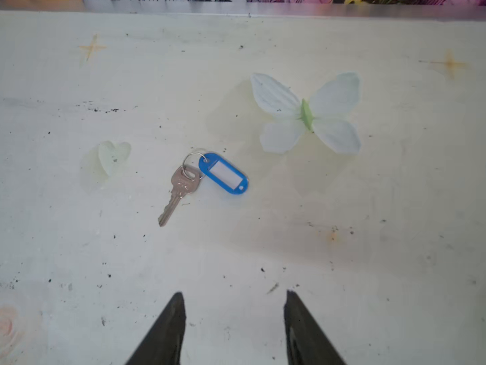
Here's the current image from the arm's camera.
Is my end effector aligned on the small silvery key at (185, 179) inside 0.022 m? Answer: nope
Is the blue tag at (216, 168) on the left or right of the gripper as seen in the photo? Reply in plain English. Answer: With respect to the fingers, the blue tag at (216, 168) is located on the left.
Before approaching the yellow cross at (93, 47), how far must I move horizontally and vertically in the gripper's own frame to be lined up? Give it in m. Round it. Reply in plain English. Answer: To center the yellow cross at (93, 47) on the tool axis, the gripper moves 0.16 m to the left and 0.09 m up.
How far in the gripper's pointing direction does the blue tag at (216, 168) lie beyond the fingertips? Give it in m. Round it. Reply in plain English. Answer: Along the gripper's pointing direction, the blue tag at (216, 168) lies ahead of the fingertips by 0.12 m.
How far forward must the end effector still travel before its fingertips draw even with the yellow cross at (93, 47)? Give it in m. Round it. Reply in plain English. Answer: Depth-wise, along the approach, the yellow cross at (93, 47) lies in front of the fingers by 0.24 m.
